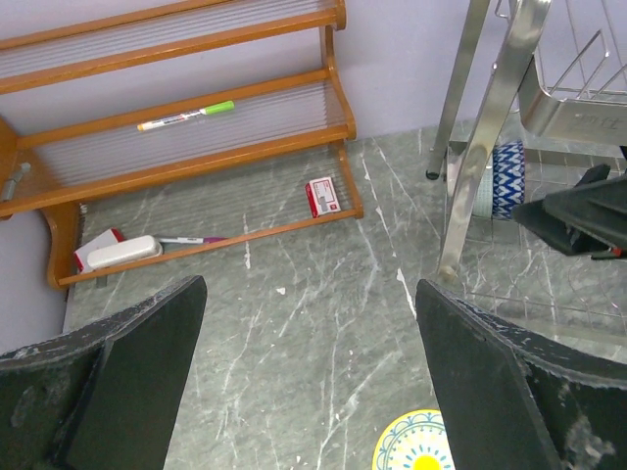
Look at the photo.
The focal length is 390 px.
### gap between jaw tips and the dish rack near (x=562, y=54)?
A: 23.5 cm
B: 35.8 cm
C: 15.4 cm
A

